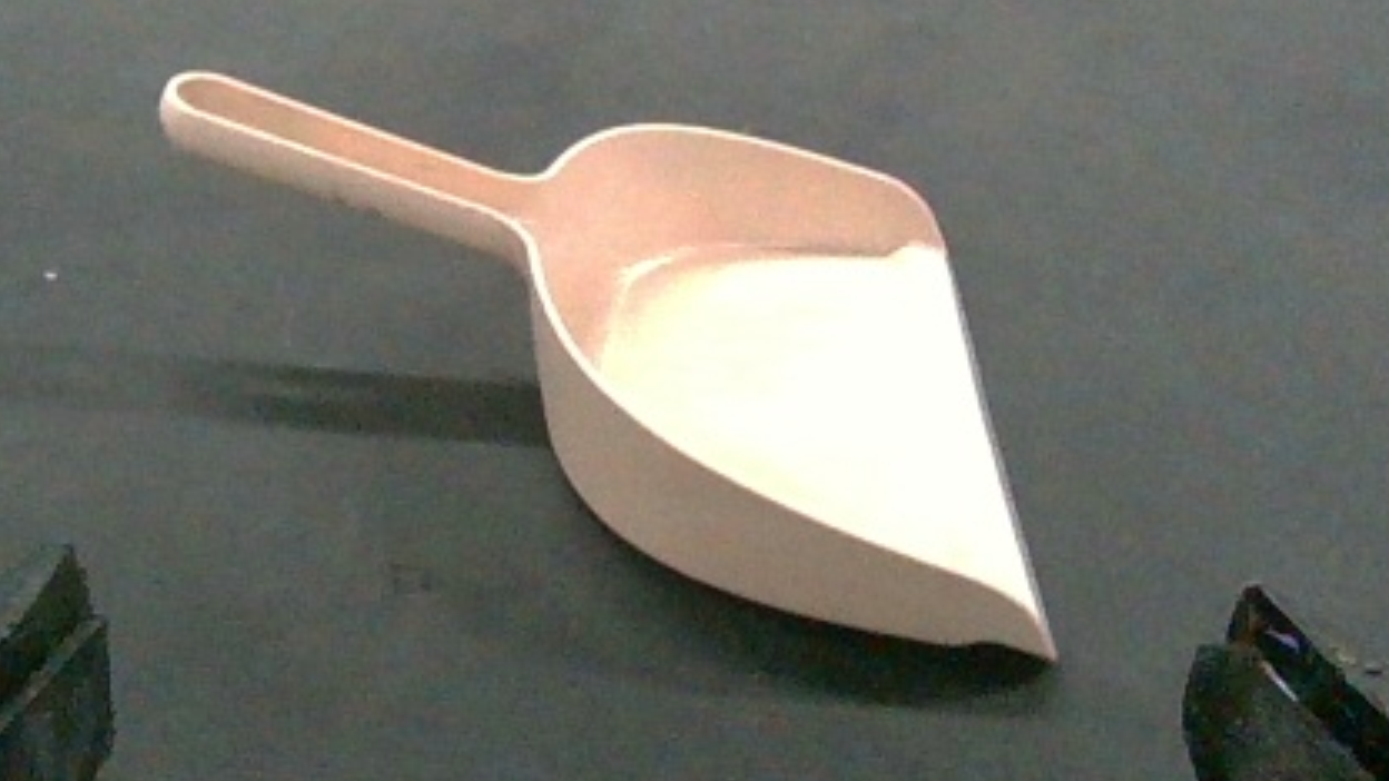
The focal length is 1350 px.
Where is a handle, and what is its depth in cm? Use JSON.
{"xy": [245, 128], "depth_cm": 40.7}
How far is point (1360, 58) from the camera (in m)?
0.810
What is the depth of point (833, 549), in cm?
37.0
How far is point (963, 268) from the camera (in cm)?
56.4
